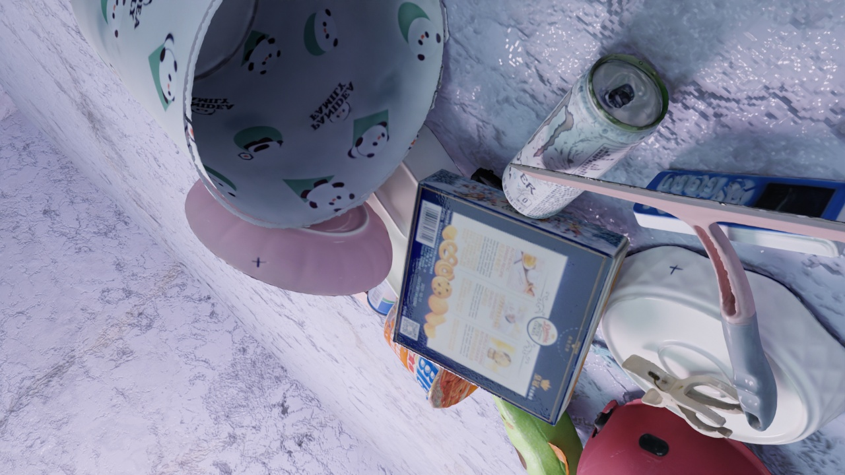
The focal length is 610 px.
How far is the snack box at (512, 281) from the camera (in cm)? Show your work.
Edges: (406, 249), (599, 322)
Actual span ≈ 18.7 cm
Span in pixels = √((599 - 406)² + (322 - 249)²) = 206 px
Depth = focal length × actual span / span in pixels = 610 × 18.7 / 206 = 55.4 cm
